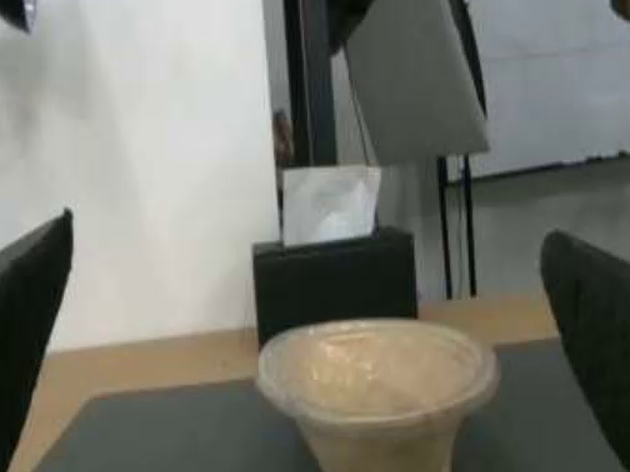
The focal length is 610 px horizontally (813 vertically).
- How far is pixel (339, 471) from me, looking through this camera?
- Roughly 34.6 centimetres from the viewpoint.
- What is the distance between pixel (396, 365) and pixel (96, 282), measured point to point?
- Estimated: 56.4 centimetres.
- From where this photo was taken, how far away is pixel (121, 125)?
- Looks like 87.0 centimetres.
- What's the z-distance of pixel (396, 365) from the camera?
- 46.9 centimetres from the camera.
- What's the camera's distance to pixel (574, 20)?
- 293.0 centimetres or so.
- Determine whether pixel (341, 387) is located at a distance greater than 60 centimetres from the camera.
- No
